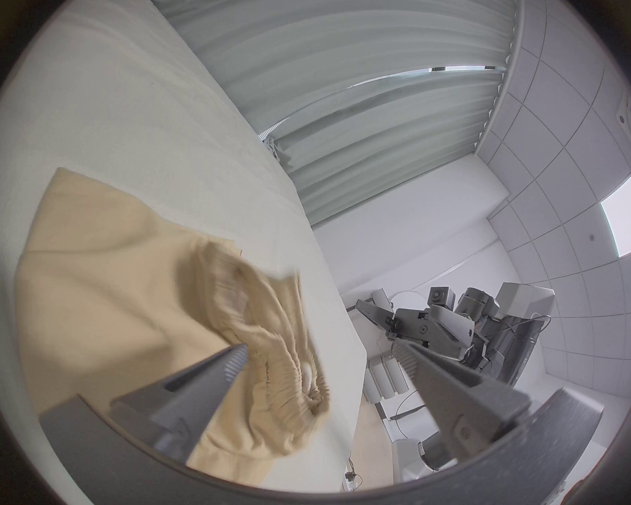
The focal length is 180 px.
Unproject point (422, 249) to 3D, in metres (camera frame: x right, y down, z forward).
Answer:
(1.331, -0.045, 1.993)

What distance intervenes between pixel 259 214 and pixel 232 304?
30.8cm

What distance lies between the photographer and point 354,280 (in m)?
2.045

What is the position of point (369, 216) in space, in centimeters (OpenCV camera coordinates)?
(64.3, -43.5, 204.2)

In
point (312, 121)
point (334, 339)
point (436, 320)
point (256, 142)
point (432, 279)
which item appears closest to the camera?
point (436, 320)

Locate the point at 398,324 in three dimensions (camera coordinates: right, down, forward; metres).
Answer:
(0.119, 0.102, 0.226)

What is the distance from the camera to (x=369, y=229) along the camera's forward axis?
2.016 meters

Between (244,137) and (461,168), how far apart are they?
2655mm

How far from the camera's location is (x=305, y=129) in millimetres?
1093

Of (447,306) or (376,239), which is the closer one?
(447,306)

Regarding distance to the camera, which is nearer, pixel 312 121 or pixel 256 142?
pixel 256 142

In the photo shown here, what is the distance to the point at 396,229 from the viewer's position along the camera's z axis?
193.4 cm

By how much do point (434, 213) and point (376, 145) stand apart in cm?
110.2

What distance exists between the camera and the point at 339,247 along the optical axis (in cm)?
207.2

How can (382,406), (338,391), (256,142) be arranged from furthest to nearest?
(382,406), (256,142), (338,391)

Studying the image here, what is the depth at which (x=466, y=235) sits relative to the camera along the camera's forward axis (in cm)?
224.0

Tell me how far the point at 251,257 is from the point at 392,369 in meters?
2.308

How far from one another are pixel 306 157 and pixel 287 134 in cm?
25.6

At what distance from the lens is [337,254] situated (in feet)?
6.767

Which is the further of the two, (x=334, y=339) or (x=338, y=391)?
(x=334, y=339)

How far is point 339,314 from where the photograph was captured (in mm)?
762

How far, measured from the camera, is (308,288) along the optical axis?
1.687 feet

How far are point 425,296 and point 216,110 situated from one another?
111.23 inches
